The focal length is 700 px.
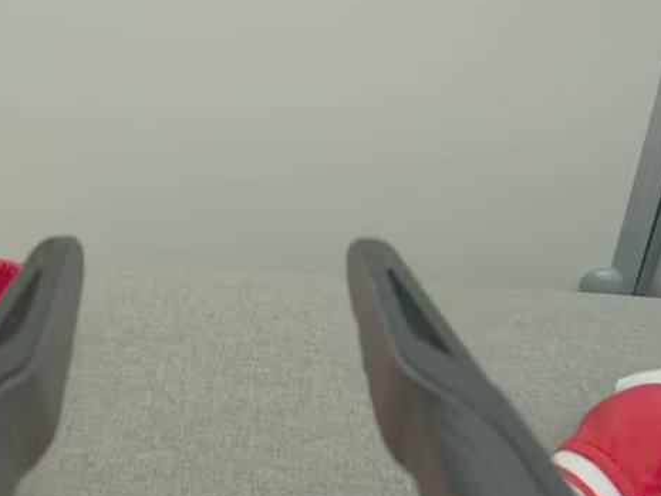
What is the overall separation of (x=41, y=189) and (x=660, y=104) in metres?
0.628

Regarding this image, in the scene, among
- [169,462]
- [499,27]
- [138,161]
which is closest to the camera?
[169,462]

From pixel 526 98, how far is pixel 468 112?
0.176 feet

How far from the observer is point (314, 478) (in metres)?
0.285

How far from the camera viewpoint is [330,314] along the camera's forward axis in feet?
1.344

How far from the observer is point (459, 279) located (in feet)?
2.514

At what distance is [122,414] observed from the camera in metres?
0.309

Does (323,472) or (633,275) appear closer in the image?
(323,472)

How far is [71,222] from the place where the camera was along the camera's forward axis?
0.749 metres

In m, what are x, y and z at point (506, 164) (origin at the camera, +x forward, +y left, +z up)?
(0.709, -0.171, 0.082)

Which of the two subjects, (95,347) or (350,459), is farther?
(95,347)

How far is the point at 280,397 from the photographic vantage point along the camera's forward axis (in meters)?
0.329

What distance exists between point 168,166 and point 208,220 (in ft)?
0.241

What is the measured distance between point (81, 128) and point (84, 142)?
0.052 ft

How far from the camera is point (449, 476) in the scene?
0.075 metres

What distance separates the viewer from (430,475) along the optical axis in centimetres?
7.9

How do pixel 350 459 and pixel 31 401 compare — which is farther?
pixel 350 459

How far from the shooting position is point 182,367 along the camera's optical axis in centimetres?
34.5

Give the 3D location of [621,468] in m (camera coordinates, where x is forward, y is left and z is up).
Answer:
(0.242, -0.093, -0.071)

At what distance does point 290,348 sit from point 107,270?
155mm

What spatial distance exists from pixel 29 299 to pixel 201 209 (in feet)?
2.180

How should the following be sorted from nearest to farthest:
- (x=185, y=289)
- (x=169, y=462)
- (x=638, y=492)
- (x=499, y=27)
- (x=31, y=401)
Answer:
(x=31, y=401) < (x=638, y=492) < (x=169, y=462) < (x=185, y=289) < (x=499, y=27)

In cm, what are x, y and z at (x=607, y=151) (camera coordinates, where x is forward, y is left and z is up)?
(70.2, -26.3, 9.3)
